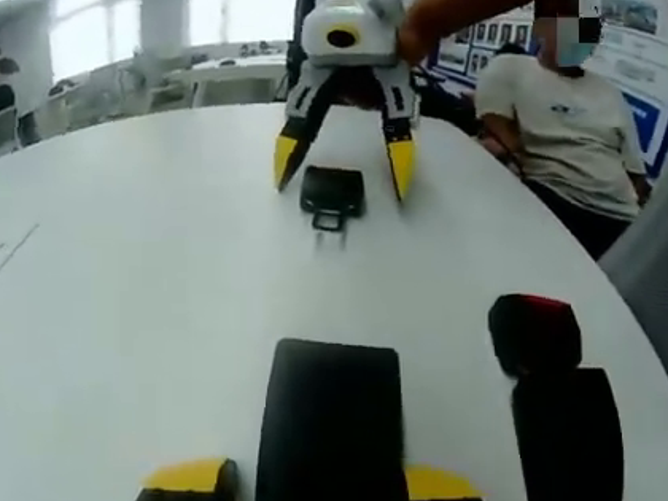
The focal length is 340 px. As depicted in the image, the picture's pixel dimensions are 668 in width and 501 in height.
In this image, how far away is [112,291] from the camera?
0.192 metres

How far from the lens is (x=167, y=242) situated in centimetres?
23.8

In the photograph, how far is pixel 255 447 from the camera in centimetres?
12.3

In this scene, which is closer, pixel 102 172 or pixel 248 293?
pixel 248 293

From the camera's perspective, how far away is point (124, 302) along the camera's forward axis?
7.26 inches

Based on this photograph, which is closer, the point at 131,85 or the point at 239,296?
the point at 239,296

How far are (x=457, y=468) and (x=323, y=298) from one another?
0.396 feet

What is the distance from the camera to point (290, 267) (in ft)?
0.719

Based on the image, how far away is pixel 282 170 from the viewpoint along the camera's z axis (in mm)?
286

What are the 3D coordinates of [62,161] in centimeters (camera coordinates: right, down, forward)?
(-46.3, -18.2, 43.5)

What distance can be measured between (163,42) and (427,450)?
4.591 meters

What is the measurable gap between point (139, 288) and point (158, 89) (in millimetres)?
2455

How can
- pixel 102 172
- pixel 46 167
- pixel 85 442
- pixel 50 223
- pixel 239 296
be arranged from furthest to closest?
pixel 46 167, pixel 102 172, pixel 50 223, pixel 239 296, pixel 85 442

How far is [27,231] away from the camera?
25.8 centimetres

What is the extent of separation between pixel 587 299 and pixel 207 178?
371mm

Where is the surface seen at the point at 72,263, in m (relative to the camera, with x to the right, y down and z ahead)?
(-0.212, 0.001, 0.215)

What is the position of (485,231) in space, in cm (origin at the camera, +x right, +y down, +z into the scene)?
(13.4, -2.1, 27.7)

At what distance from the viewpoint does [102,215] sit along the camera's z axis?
274 millimetres

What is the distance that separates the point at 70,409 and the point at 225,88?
221.3 cm

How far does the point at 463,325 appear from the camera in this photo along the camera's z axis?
18.8cm

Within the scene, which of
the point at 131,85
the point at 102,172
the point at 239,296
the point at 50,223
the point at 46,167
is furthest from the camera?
the point at 131,85

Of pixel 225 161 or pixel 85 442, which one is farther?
pixel 225 161

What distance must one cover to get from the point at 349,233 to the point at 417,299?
7.9 centimetres
